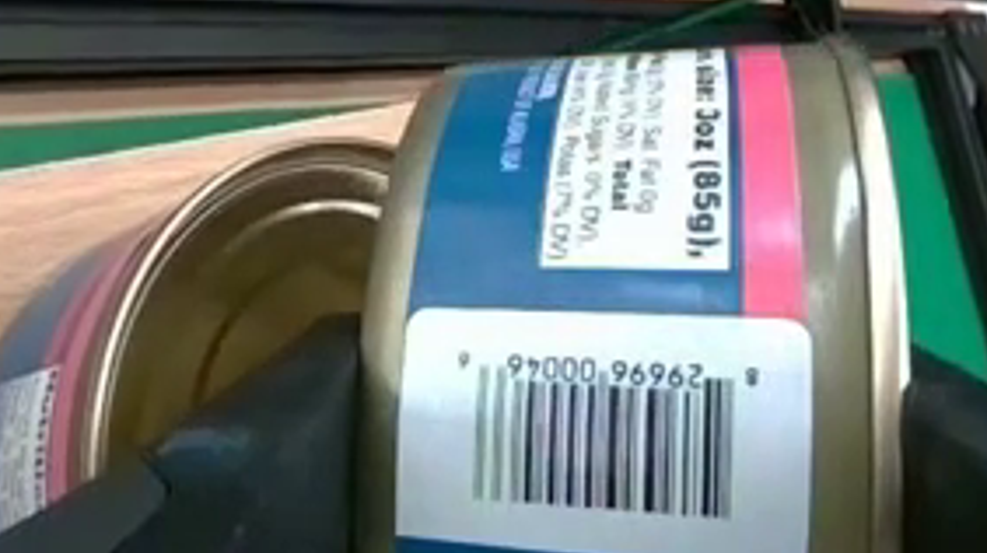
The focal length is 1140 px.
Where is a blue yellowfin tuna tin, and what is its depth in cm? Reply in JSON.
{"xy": [628, 425], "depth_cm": 8.7}
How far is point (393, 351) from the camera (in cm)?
9.3
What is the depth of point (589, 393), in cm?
8.8
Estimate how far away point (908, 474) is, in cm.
8.0
